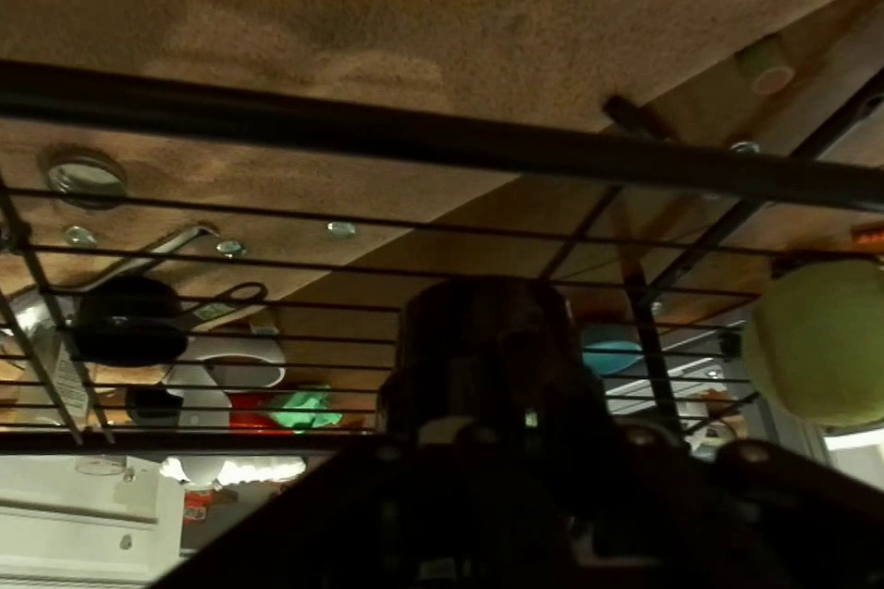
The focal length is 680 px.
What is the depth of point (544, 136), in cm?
19.0
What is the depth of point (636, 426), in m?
0.131
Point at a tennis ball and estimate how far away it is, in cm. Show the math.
Location: (843, 343)
Edge pixels: (801, 420), (883, 267)
Size in the image = √((883 − 801)² + (420 − 267)²) = 174 px
True size ≈ 6.4 cm
Depth = focal length × true size ÷ size in the image = 680 × 6.4 ÷ 174 = 25.0 cm
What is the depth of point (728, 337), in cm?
60.4
